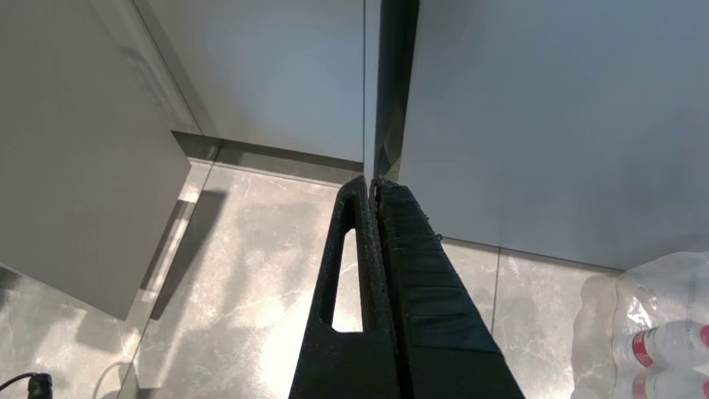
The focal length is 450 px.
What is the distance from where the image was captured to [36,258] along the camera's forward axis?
0.503m

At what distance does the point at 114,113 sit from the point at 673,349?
83.3 centimetres

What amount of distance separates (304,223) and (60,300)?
479 millimetres

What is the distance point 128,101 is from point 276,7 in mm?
253

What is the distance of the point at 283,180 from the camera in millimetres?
912

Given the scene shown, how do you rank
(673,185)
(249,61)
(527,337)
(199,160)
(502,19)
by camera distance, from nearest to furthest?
(502,19)
(673,185)
(249,61)
(527,337)
(199,160)

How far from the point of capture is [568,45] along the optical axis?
0.426 m

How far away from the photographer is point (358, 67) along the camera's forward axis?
2.033 ft

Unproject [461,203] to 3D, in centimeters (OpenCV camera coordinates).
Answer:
(17.1, 0.5, 72.3)

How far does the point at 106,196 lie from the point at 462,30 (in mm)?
504

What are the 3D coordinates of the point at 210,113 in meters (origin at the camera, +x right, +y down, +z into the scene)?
(-0.254, -0.153, 0.782)

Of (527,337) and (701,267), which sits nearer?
(701,267)

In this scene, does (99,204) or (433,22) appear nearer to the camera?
(433,22)

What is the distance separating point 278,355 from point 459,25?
0.600 meters

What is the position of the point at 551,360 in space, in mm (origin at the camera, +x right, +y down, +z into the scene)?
(337, 275, 768)

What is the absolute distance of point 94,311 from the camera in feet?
2.612

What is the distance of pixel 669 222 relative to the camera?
2.113 ft

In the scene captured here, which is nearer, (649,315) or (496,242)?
(649,315)

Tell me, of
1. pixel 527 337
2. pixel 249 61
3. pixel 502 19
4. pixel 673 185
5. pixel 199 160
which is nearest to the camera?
pixel 502 19

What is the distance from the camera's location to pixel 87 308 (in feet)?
2.612

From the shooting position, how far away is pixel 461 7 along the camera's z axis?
416 mm

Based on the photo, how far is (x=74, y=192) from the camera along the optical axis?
54.6 cm

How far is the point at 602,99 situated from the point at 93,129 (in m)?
0.602
